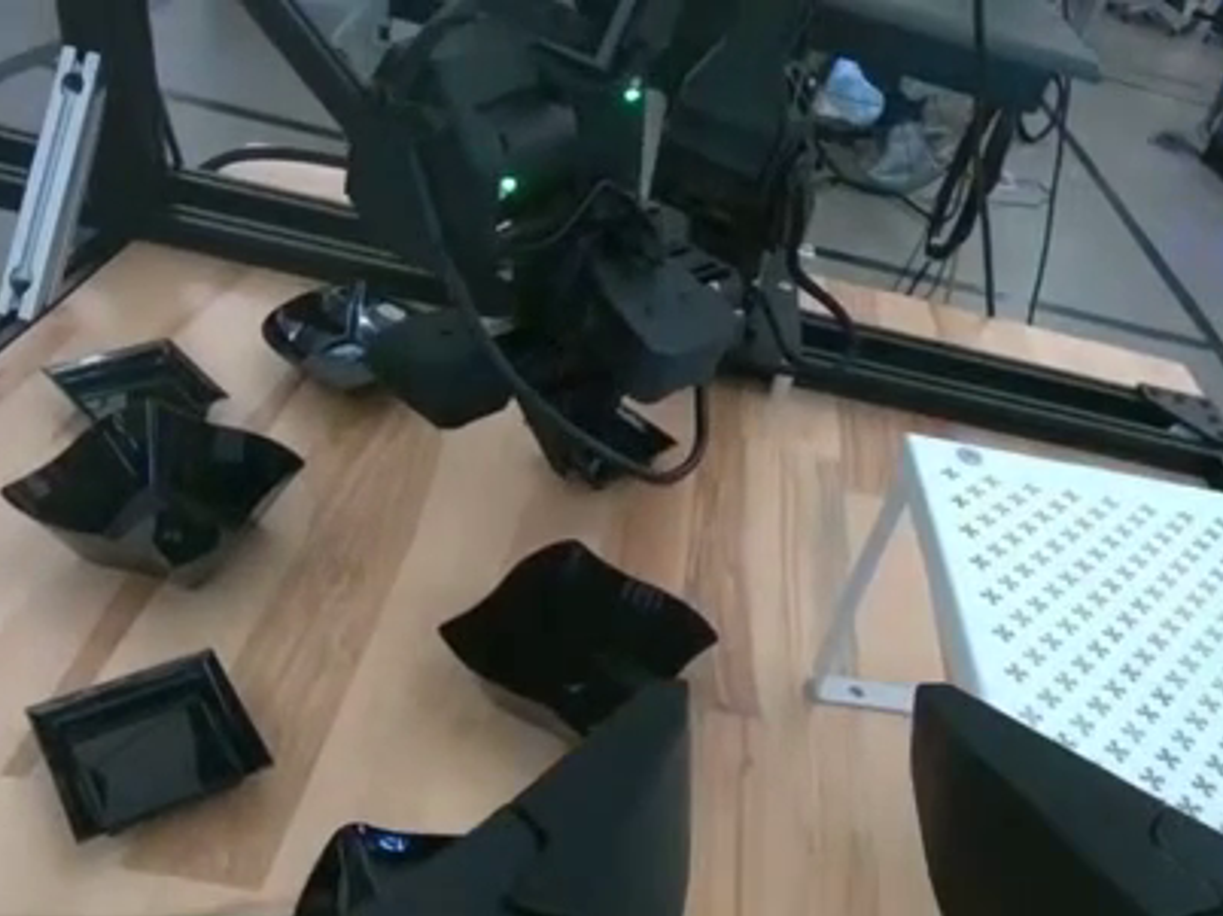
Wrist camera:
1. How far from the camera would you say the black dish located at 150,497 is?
0.432m
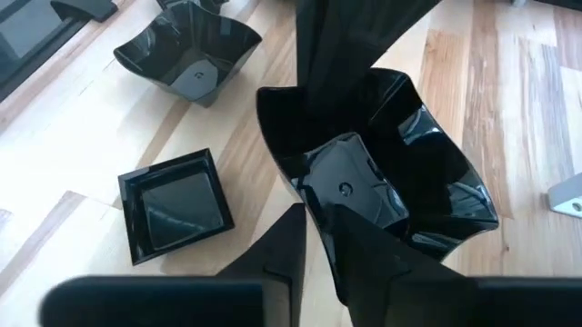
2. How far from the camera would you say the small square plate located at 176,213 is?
0.195m
